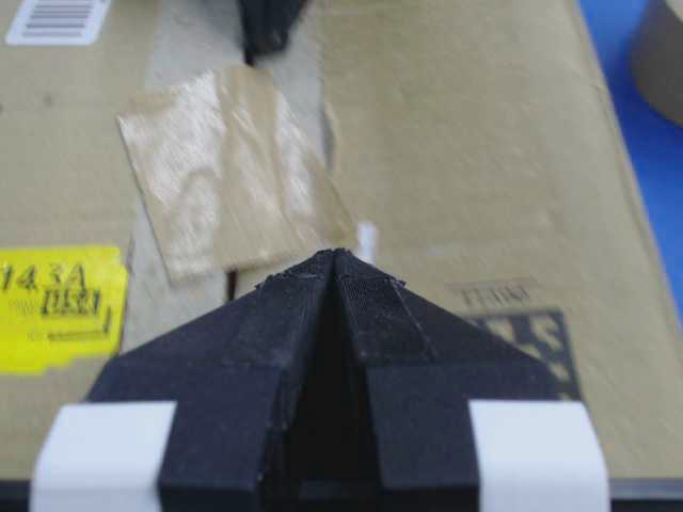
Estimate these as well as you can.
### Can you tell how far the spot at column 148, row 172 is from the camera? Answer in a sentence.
In this image, the depth of the spot at column 148, row 172 is roughly 18.8 cm.

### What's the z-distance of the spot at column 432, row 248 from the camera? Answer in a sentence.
In camera coordinates, the spot at column 432, row 248 has a depth of 17.5 cm.

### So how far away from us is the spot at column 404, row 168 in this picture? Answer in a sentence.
Looking through the camera, the spot at column 404, row 168 is about 18.7 cm away.

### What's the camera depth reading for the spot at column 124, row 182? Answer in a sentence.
The depth at the spot at column 124, row 182 is 18.8 cm.

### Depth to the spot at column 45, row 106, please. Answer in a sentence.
Looking through the camera, the spot at column 45, row 106 is about 20.4 cm away.

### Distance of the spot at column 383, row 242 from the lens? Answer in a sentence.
The camera sees the spot at column 383, row 242 at a depth of 17.6 cm.

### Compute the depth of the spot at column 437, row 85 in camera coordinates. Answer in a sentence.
Looking through the camera, the spot at column 437, row 85 is about 20.1 cm away.

